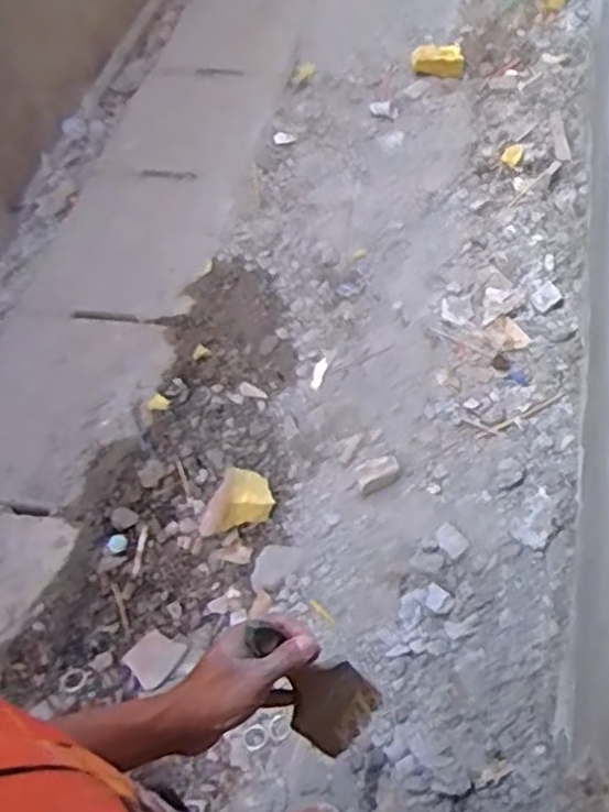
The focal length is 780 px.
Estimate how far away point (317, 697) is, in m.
0.65
